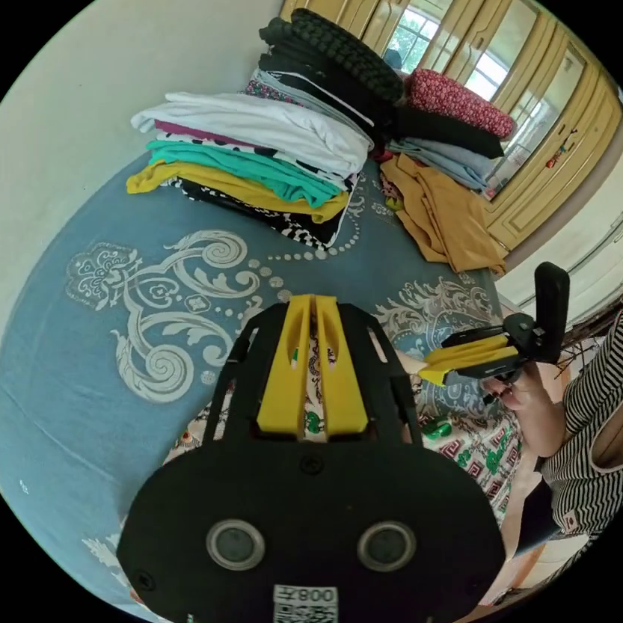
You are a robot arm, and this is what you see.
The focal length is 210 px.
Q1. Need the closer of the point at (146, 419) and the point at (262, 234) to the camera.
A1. The point at (146, 419).

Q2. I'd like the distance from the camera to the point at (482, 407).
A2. 0.318 meters from the camera.

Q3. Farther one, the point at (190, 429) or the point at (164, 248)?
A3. That would be the point at (164, 248).

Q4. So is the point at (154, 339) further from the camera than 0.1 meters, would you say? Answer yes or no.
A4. yes

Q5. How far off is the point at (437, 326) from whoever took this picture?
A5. Roughly 0.371 meters.

